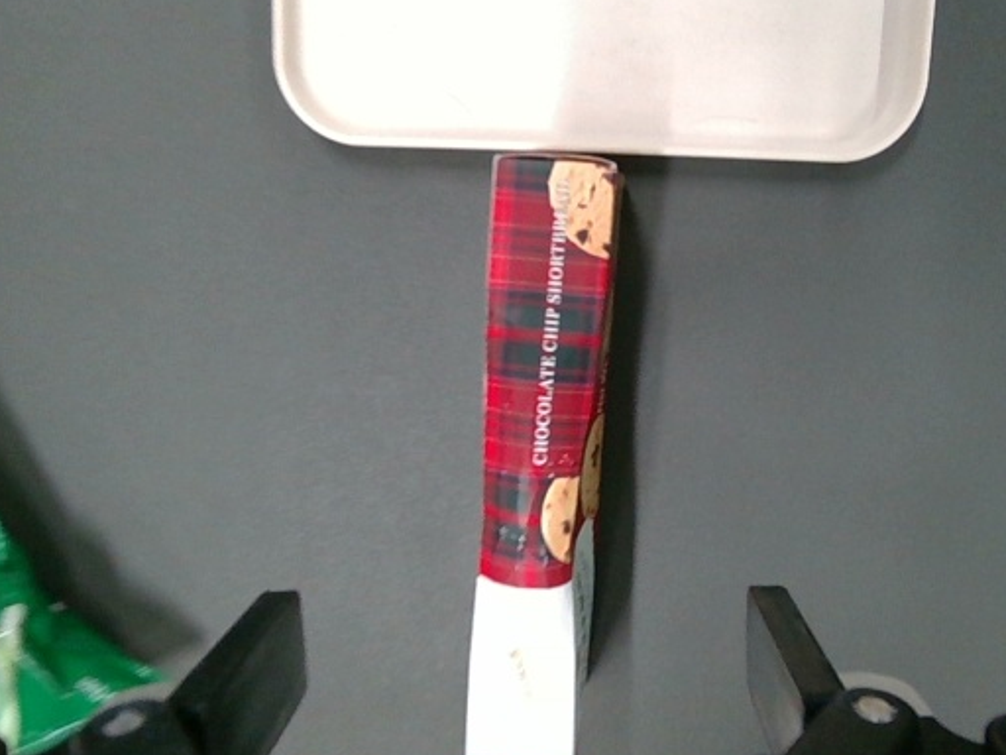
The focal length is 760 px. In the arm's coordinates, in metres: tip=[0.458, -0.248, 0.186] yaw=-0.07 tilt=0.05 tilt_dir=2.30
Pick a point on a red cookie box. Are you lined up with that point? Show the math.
Red cookie box: pixel (547, 476)
Where the gripper would land: (547, 470)
Gap right in the picture: about 0.000 m
Gap up in the picture: about -0.002 m
Picture right, in the arm's axes = (cos(yaw), sin(yaw)) = (cos(-0.07), sin(-0.07)) = (0.998, -0.070)
Picture up, in the arm's axes = (-sin(yaw), cos(yaw)) = (0.070, 0.998)
Move = gap right * picture right + gap up * picture up = 0.000 * (0.998, -0.070) + (-0.002) * (0.070, 0.998) = (0.000, -0.002) m
Target = tip + move = (0.458, -0.248) + (0.000, -0.002) = (0.458, -0.250) m
Distance to move = sqrt(0.000^2 + (-0.002)^2) = 0.002 m
Lined up (within 0.02 m)? 0.002 < 0.02, so yes
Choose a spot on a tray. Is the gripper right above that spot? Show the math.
Tray: pixel (610, 12)
Where the gripper would land: (547, 470)
Gap right in the picture: about 0.022 m
Gap up in the picture: about 0.169 m
Picture right, in the arm's axes = (cos(yaw), sin(yaw)) = (cos(-0.07), sin(-0.07)) = (0.998, -0.070)
Picture up, in the arm's axes = (-sin(yaw), cos(yaw)) = (0.070, 0.998)
Move = gap right * picture right + gap up * picture up = 0.022 * (0.998, -0.070) + 0.169 * (0.070, 0.998) = (0.034, 0.167) m
Target = tip + move = (0.458, -0.248) + (0.034, 0.167) = (0.492, -0.081) m
Distance to move = sqrt(0.034^2 + 0.167^2) = 0.170 m
Lined up (within 0.02 m)? 0.170 >= 0.02, so no
